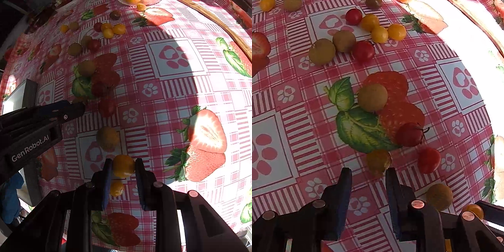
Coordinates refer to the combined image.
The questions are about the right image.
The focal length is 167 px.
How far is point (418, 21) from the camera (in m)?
0.191
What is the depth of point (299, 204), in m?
0.128
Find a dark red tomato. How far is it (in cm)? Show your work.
Position in the image: (409, 134)
Edges: (395, 134), (424, 134)
Span in the image = 424 − 395 = 29 px
Real span ≈ 2.5 cm
Depth = focal length × real span / span in the image = 167 × 2.5 / 29 = 14.4 cm
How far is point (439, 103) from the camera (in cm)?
16.6
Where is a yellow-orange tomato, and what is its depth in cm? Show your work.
Position in the image: (378, 161)
Edges: (368, 168), (391, 158)
Span in the image = √((391 − 368)² + (168 − 158)²) = 25 px
Real span ≈ 2.2 cm
Depth = focal length × real span / span in the image = 167 × 2.2 / 25 = 14.7 cm
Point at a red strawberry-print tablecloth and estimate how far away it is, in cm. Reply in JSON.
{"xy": [302, 134], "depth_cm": 14.1}
